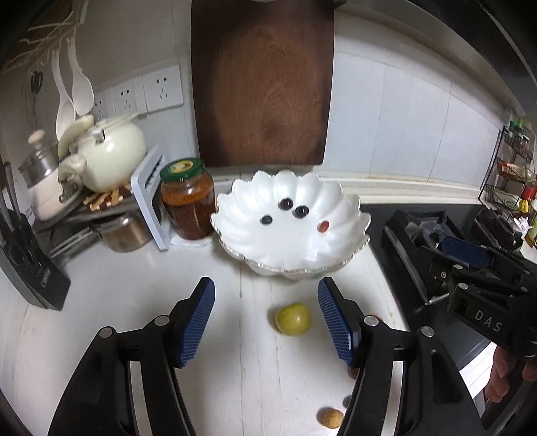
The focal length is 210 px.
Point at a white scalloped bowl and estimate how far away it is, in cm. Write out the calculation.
Location: (349, 215)
Endpoints: (210, 218), (366, 230)
Size in the image = sqrt((366 - 210)^2 + (230 - 218)^2) = 156 px
True size ≈ 27.0 cm
Depth = focal length * true size / size in the image = 210 * 27.0 / 156 = 36.3 cm
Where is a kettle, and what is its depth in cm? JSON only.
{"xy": [111, 154], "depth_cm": 26.2}
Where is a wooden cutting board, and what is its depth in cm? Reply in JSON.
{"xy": [265, 84], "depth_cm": 31.6}
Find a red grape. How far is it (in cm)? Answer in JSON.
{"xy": [323, 226], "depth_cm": 39.5}
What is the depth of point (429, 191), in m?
0.517
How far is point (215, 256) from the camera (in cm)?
37.0
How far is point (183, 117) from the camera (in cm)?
36.8
